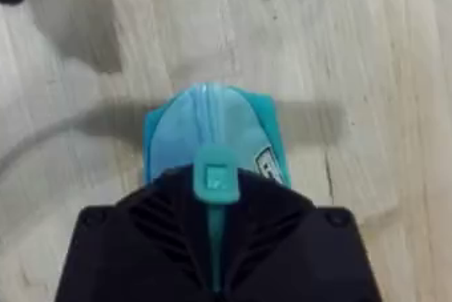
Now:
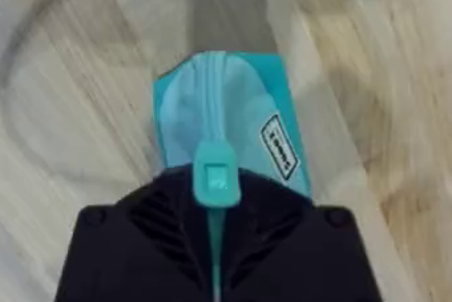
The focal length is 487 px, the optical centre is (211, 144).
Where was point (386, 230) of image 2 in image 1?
out of view
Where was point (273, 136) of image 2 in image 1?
moved
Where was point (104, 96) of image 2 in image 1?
out of view
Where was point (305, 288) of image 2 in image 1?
on the gripper
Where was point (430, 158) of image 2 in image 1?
out of view
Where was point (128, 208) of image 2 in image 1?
on the gripper
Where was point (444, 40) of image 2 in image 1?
out of view
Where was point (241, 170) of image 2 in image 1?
on the gripper
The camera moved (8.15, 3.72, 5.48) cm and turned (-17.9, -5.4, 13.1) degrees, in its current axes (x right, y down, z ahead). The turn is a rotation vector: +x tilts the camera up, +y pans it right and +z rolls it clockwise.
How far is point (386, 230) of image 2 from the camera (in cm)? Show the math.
In image 1: out of view, so can't triangulate
Estimated depth ≈ 34.3 cm
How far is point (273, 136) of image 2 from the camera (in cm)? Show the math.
In image 1: it moved, so can't triangulate
Estimated depth ≈ 22.3 cm
